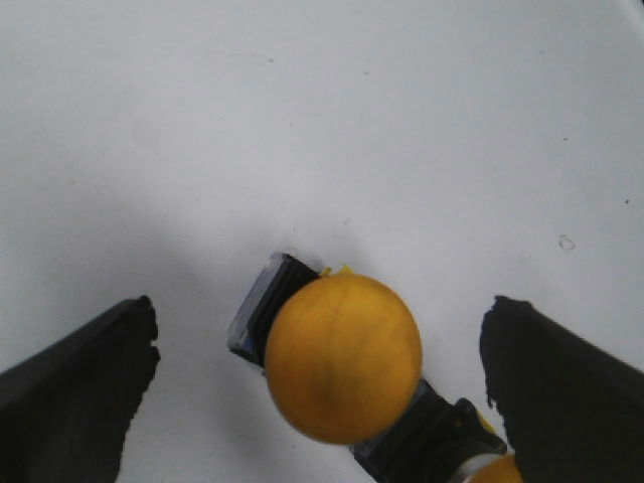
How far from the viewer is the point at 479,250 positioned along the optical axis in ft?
0.699

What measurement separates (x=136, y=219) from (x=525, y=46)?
18.2cm

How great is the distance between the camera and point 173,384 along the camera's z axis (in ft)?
0.571

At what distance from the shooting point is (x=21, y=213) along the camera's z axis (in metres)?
0.163

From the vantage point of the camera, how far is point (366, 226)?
0.650ft

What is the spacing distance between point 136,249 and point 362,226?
0.279ft

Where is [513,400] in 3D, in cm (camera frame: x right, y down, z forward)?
(3.6, 3.5, 9.5)

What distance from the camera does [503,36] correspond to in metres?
0.221

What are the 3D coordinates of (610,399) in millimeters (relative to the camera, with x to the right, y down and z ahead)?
(41, 26, 71)

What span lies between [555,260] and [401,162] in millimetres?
86

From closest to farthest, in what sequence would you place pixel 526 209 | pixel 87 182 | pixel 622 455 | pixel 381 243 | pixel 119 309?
pixel 622 455 → pixel 119 309 → pixel 87 182 → pixel 381 243 → pixel 526 209

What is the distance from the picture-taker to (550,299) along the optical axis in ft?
0.731

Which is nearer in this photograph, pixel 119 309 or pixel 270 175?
pixel 119 309

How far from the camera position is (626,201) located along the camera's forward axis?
0.784 ft

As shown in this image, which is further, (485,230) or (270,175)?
(485,230)

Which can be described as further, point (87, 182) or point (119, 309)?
point (87, 182)

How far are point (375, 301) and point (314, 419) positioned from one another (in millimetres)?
30

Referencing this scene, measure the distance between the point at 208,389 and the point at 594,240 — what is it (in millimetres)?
183

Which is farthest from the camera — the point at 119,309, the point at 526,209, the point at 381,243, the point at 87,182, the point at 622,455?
the point at 526,209

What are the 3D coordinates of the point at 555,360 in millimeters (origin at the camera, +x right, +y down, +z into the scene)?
(39, 24, 83)

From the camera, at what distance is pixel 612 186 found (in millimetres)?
236

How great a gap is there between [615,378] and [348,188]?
0.436 feet

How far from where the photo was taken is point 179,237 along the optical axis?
0.177m
